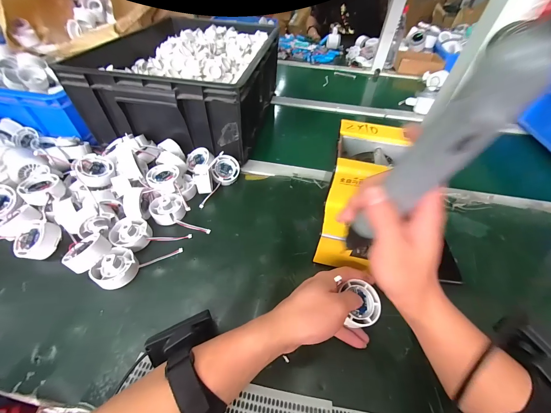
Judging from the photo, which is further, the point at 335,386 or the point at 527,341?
the point at 335,386

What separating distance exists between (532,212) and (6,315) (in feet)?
2.805

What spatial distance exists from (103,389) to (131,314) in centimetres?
7.8

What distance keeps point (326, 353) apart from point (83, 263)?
0.343 metres

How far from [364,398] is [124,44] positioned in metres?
0.877

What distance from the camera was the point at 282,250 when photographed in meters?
0.370

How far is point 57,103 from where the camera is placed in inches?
17.61

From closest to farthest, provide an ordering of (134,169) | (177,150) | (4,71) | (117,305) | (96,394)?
(96,394), (117,305), (134,169), (177,150), (4,71)

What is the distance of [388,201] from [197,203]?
0.351 m

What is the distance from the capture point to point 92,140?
530 mm

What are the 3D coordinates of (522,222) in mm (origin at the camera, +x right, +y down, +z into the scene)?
(449, 30, 428)

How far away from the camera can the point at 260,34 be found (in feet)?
2.052

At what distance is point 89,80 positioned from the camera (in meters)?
0.415

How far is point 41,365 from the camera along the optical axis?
265 millimetres

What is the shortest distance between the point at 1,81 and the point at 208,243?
2.414ft

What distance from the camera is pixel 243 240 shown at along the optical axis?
384 millimetres

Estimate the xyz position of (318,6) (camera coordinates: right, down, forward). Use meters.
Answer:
(0.263, -1.212, 1.428)

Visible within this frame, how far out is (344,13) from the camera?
1.306 metres

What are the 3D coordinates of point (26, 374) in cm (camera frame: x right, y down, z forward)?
(-27.4, 18.4, 25.9)

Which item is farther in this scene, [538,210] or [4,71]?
[4,71]

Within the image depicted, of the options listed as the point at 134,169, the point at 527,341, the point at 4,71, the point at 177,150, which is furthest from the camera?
the point at 4,71

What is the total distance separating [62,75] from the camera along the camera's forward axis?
41.7 centimetres
